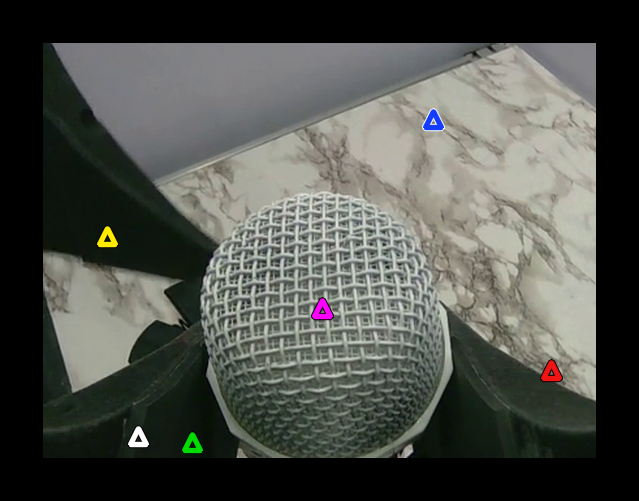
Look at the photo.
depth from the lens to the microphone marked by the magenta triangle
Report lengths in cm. 9.1
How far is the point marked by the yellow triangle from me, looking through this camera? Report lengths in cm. 18.5
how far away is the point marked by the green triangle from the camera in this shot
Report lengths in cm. 9.9
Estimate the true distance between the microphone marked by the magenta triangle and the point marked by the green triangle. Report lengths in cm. 3.7
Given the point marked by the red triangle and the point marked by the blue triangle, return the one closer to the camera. point marked by the red triangle
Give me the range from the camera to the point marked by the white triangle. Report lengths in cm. 7.6
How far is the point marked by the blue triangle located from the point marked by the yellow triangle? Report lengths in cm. 55.1
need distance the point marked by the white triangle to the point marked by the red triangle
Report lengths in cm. 47.4
